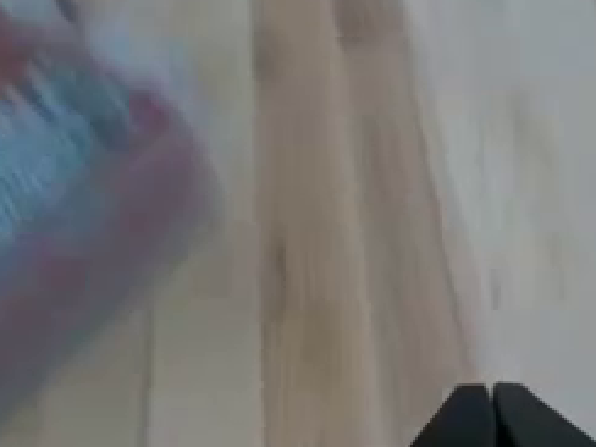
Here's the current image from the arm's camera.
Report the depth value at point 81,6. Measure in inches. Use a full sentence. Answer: The depth at point 81,6 is 17.9 inches.
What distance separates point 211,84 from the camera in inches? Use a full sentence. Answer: The depth of point 211,84 is 15.6 inches.
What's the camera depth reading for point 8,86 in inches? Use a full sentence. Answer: Point 8,86 is at a depth of 13.3 inches.
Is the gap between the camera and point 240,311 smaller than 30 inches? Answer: yes
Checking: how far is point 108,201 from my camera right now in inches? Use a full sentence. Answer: In camera coordinates, point 108,201 has a depth of 12.7 inches.
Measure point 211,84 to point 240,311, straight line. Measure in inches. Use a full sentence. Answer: The Euclidean distance from point 211,84 to point 240,311 measures 5.2 inches.
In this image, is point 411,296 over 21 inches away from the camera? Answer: no
